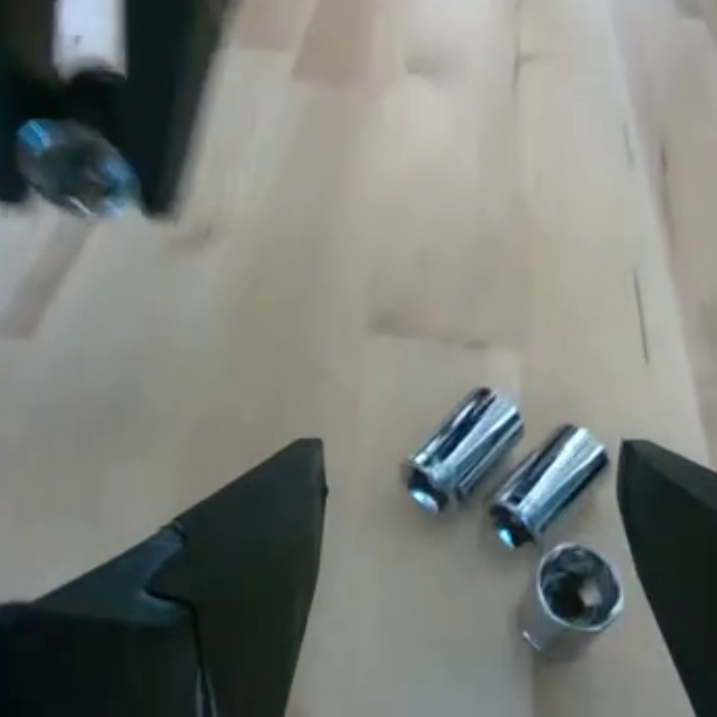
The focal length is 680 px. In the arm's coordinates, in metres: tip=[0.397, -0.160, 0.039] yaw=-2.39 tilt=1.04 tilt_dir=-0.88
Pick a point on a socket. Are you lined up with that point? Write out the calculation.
Socket: at (75, 167)
Where the gripper would land, going straight down: (440, 576)
Error right in the image: about -0.066 m
Error up in the image: about 0.035 m
Image right, in the arm's axes = (cos(yaw), sin(yaw)) = (cos(-2.39), sin(-2.39)) = (-0.731, -0.683)
Image up, in the arm's axes = (-sin(yaw), cos(yaw)) = (0.683, -0.731)
Move = error right * image right + error up * image up = -0.066 * (-0.731, -0.683) + 0.035 * (0.683, -0.731) = (0.072, 0.019) m
New position = tip + move = (0.397, -0.160) + (0.072, 0.019) = (0.469, -0.141) m
Distance to move = sqrt(0.072^2 + 0.019^2) = 0.074 m
Lined up (within 0.02 m)? 0.074 >= 0.02, so no
